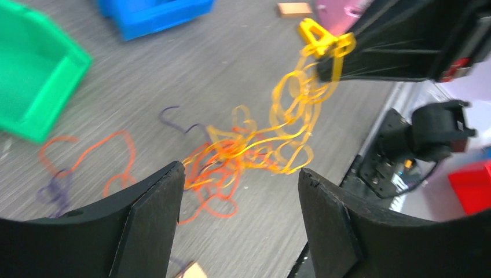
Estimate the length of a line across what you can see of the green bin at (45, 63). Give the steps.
Actual size ~ 13.2 cm
Opposite edges: (45, 15), (45, 139)
Size in pixels = 139 - 15 = 124 px
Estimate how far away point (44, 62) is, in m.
0.319
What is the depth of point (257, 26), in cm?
47.7
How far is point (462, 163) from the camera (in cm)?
58.6
